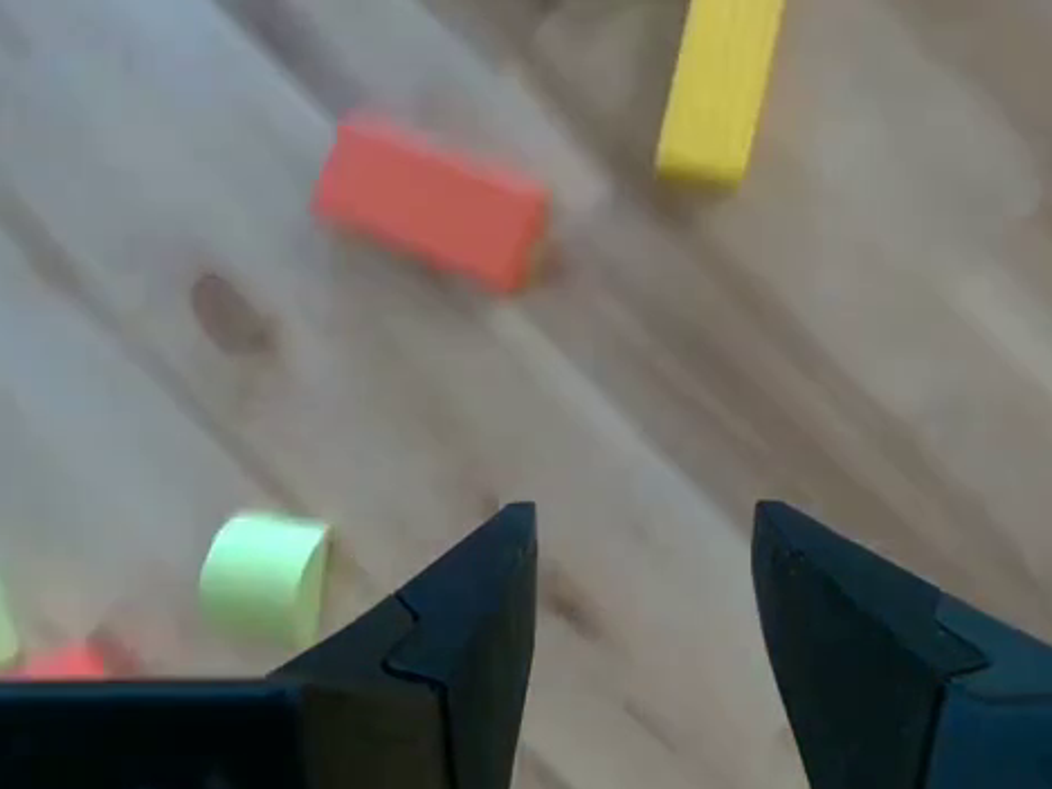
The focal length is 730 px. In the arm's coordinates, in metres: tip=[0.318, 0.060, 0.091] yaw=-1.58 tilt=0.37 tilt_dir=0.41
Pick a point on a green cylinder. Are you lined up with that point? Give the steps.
Green cylinder: at (266, 572)
Where the gripper would land: (675, 462)
Offset right in the picture ≈ -0.114 m
Offset up in the picture ≈ -0.031 m
Picture right, in the arm's axes = (cos(yaw), sin(yaw)) = (cos(-1.58), sin(-1.58)) = (-0.009, -1.000)
Picture up, in the arm's axes = (-sin(yaw), cos(yaw)) = (1.000, -0.009)
Move = offset right × picture right + offset up × picture up = -0.114 × (-0.009, -1.000) + (-0.031) × (1.000, -0.009) = (-0.030, 0.114) m
Goal = tip + move = (0.318, 0.060) + (-0.030, 0.114) = (0.288, 0.174) m
Length of the move = √((-0.030)² + 0.114²) = 0.118 m
Lined up (within 0.02 m)? 0.118 ≥ 0.02, so no
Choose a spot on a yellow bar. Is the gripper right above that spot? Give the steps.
Yellow bar: at (718, 91)
Where the gripper would land: (675, 462)
Offset right in the picture ≈ 0.012 m
Offset up in the picture ≈ 0.101 m
Picture right, in the arm's axes = (cos(yaw), sin(yaw)) = (cos(-1.58), sin(-1.58)) = (-0.009, -1.000)
Picture up, in the arm's axes = (-sin(yaw), cos(yaw)) = (1.000, -0.009)
Move = offset right × picture right + offset up × picture up = 0.012 × (-0.009, -1.000) + 0.101 × (1.000, -0.009) = (0.101, -0.013) m
Goal = tip + move = (0.318, 0.060) + (0.101, -0.013) = (0.419, 0.047) m
Length of the move = √(0.101² + (-0.013)²) = 0.102 m
Lined up (within 0.02 m)? 0.102 ≥ 0.02, so no
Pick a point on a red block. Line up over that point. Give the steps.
Red block: at (432, 203)
Where the gripper would land: (675, 462)
Offset right in the picture ≈ -0.066 m
Offset up in the picture ≈ 0.072 m
Picture right, in the arm's axes = (cos(yaw), sin(yaw)) = (cos(-1.58), sin(-1.58)) = (-0.009, -1.000)
Picture up, in the arm's axes = (-sin(yaw), cos(yaw)) = (1.000, -0.009)
Move = offset right × picture right + offset up × picture up = -0.066 × (-0.009, -1.000) + 0.072 × (1.000, -0.009) = (0.073, 0.065) m
Goal = tip + move = (0.318, 0.060) + (0.073, 0.065) = (0.391, 0.125) m
Length of the move = √(0.073² + 0.065²) = 0.098 m
Lined up to begin with (within 0.02 m)? 0.098 ≥ 0.02, so no
